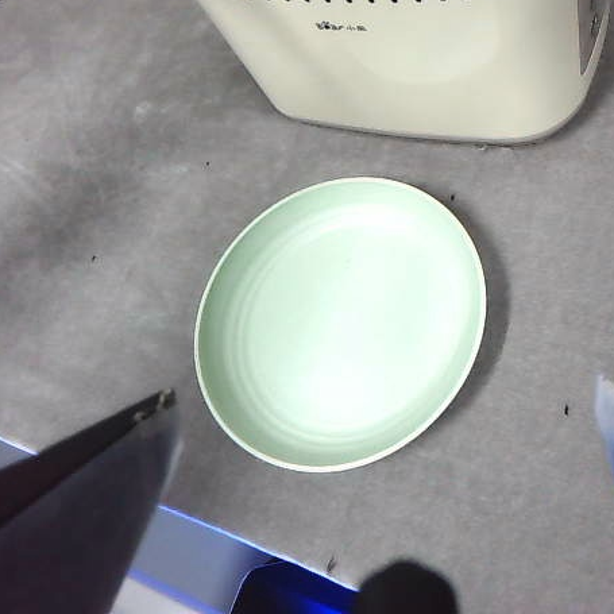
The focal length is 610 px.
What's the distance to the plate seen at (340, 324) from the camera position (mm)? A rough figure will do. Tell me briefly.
Looks like 410 mm.
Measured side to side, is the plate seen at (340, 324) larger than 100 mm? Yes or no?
yes
